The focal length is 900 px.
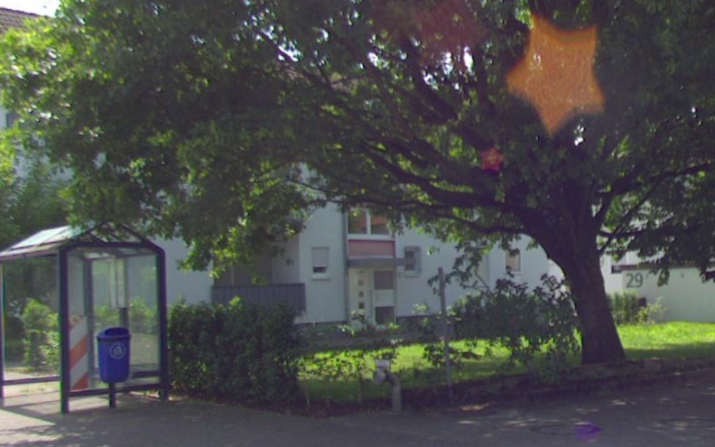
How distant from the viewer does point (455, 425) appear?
32.3 feet

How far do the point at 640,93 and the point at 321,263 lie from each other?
62.8 feet

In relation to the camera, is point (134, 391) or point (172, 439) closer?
point (172, 439)

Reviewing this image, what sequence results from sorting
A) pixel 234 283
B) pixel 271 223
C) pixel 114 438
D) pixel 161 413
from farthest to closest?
1. pixel 234 283
2. pixel 271 223
3. pixel 161 413
4. pixel 114 438

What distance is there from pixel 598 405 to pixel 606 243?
383cm

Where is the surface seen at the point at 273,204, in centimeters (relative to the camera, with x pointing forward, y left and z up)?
(1935, 165, 36)

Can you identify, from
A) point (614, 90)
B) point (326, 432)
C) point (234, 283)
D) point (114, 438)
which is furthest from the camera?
point (234, 283)

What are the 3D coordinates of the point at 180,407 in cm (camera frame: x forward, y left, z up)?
(1291, 237, -247)

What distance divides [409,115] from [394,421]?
15.6 ft

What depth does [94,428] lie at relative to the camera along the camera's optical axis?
1144 centimetres

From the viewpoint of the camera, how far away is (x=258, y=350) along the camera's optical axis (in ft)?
40.8

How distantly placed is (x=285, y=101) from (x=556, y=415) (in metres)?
4.78

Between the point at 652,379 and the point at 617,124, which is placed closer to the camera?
the point at 617,124

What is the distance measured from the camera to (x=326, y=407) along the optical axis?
11486 mm

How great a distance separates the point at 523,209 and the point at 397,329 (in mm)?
12996

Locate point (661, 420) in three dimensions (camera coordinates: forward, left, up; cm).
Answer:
(967, -341, -215)

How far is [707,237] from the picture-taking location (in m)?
17.5

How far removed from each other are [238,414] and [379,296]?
1974 cm

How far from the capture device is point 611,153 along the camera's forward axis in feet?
43.9

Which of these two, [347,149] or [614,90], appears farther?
[347,149]

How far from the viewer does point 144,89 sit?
11190 millimetres

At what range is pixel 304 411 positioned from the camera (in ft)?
37.8

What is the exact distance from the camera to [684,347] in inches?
906
